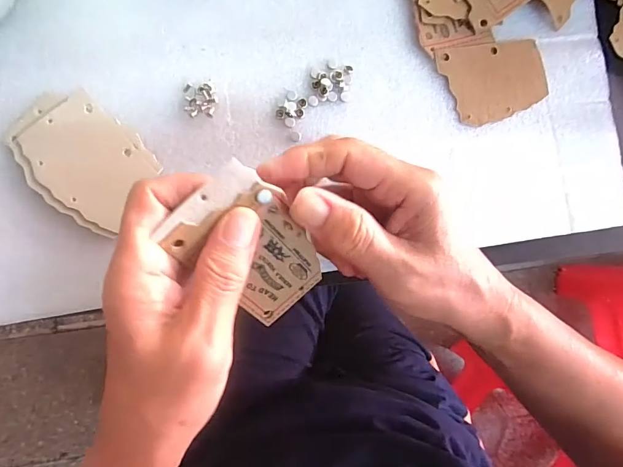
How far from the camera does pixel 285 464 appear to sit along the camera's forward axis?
0.287 meters

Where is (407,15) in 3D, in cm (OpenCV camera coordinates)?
(6.7, -15.3, 27.9)

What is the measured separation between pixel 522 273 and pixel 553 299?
10.4cm

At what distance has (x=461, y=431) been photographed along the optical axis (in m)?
0.379

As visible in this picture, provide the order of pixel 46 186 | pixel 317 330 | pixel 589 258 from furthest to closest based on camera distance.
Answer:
1. pixel 589 258
2. pixel 317 330
3. pixel 46 186

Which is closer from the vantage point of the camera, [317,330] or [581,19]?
[581,19]

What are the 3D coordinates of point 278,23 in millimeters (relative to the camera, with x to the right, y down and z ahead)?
(-23, -144, 272)

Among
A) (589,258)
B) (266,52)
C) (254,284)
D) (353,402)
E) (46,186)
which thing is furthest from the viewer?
(589,258)

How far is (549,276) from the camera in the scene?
3.560ft

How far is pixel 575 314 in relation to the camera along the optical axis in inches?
38.95

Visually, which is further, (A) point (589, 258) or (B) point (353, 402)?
(A) point (589, 258)

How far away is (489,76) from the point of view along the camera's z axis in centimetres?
28.2

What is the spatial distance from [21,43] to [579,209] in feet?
1.278

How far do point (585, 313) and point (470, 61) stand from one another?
3.077 ft

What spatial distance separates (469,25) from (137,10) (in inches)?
8.97

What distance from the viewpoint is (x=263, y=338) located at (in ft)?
1.316

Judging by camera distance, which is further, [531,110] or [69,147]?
[531,110]

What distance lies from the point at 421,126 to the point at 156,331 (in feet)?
0.699

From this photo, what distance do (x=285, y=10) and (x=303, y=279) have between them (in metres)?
0.187

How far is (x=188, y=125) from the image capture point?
0.855ft

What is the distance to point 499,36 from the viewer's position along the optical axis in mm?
287

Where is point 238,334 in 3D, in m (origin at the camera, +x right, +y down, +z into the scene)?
(-0.070, 0.098, 0.385)

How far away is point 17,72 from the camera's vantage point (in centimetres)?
25.4
